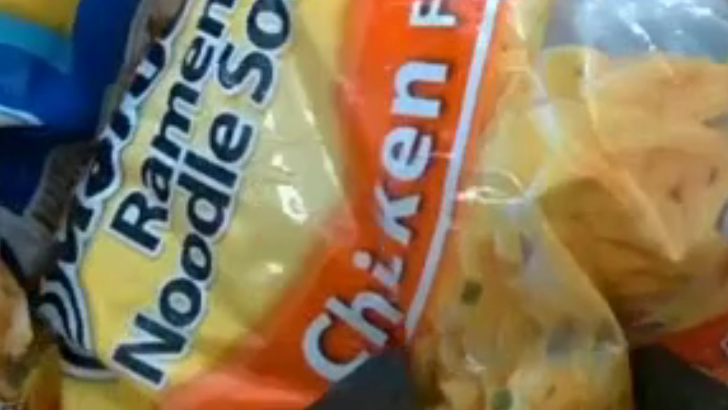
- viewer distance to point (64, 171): 14.0 centimeters
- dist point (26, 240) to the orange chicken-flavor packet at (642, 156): 9.7 centimeters
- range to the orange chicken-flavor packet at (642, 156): 8.9 centimeters
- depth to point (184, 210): 11.5 centimeters
